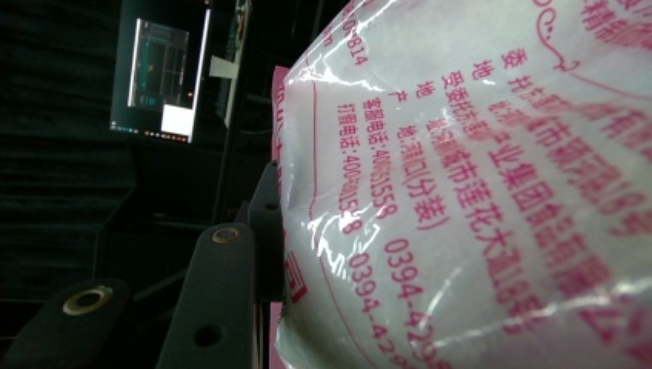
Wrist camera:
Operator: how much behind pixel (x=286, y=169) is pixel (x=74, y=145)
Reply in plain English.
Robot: The camera's distance to pixel (x=74, y=145) is greater than its distance to pixel (x=286, y=169) by 1.72 meters.
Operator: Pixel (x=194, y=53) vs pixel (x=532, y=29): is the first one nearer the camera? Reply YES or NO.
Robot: NO
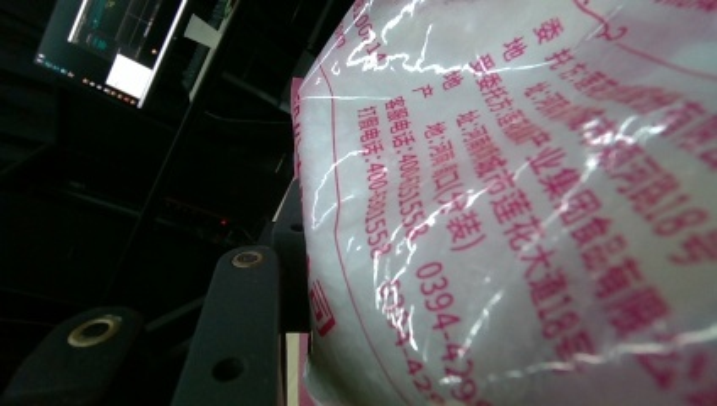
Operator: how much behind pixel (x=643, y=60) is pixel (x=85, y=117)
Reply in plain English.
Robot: The camera's distance to pixel (x=85, y=117) is greater than its distance to pixel (x=643, y=60) by 1.55 meters.
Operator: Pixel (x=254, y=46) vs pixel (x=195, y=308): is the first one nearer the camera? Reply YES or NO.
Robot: NO
